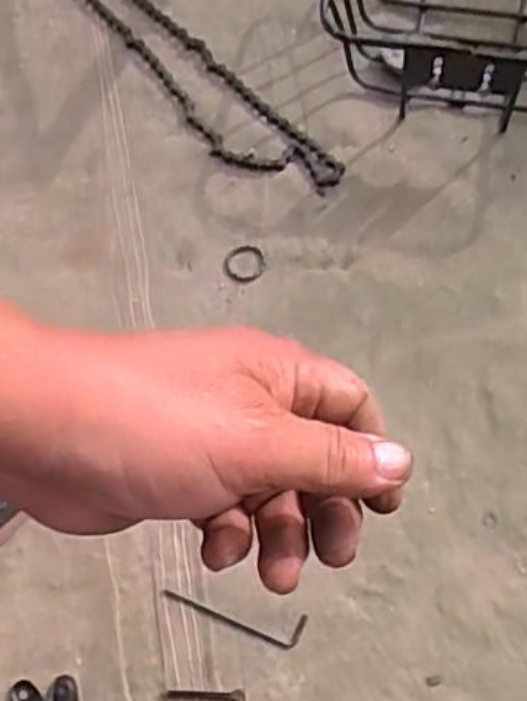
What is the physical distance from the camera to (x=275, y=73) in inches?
32.34

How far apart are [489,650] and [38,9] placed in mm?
743

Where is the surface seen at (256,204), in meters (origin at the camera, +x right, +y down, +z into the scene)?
(-0.006, -0.131, 0.778)

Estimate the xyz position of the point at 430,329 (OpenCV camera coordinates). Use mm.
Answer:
(143, -17, 719)

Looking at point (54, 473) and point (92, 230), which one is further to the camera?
point (92, 230)

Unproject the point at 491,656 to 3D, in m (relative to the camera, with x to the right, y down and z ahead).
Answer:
(0.169, 0.228, 0.598)

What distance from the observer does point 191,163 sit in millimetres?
794

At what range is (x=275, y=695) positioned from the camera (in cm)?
60.7

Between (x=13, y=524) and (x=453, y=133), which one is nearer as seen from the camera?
(x=13, y=524)

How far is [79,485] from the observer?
251mm

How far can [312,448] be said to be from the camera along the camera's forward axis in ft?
0.857

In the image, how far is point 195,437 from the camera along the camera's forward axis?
0.801 feet

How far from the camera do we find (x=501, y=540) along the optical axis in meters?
0.641

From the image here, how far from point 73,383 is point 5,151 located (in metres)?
0.650

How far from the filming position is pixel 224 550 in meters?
0.293

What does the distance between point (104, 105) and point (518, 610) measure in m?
0.580

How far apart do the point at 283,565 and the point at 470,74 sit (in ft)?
1.769

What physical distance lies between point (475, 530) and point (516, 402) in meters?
0.113

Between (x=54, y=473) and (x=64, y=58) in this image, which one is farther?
(x=64, y=58)

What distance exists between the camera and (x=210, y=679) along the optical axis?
0.618m

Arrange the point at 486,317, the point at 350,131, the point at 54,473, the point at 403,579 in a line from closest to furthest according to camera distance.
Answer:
the point at 54,473 → the point at 403,579 → the point at 486,317 → the point at 350,131

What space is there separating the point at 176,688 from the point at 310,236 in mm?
399

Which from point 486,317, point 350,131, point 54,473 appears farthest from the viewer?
point 350,131
